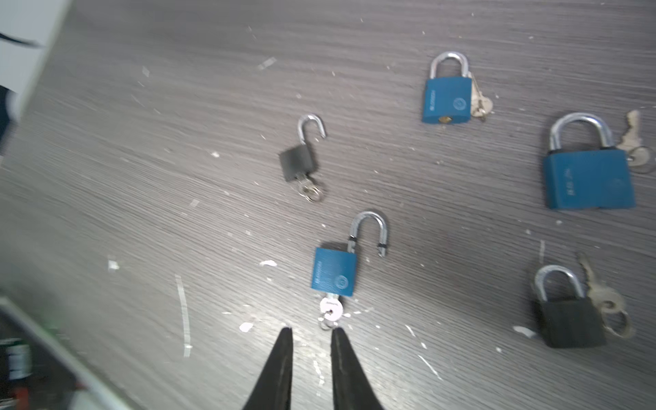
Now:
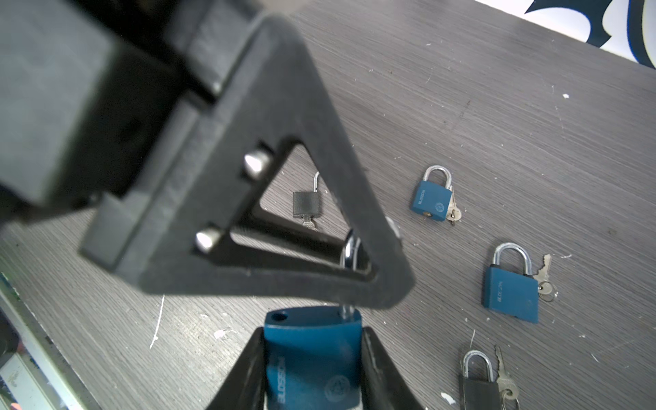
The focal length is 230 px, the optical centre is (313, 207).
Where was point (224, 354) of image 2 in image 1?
[257, 345]
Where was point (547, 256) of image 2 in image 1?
[633, 113]
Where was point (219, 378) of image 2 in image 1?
[257, 369]
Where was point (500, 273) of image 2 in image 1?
[564, 159]
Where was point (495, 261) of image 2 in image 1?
[554, 146]
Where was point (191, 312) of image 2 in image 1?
[213, 313]
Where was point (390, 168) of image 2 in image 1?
[384, 83]
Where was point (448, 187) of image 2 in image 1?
[465, 74]
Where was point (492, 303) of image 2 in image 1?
[561, 200]
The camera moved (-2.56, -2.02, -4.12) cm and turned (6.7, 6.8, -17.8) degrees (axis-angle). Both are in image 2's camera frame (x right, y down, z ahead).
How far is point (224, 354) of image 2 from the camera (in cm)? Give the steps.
Same point in image 1: (257, 345)
Lens distortion: small, but non-square pixels can throw off triangulation
Depth ~ 23.7 cm
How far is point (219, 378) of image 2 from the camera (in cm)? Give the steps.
Same point in image 1: (257, 369)
Lens distortion: small, but non-square pixels can throw off triangulation
Depth ~ 23.1 cm
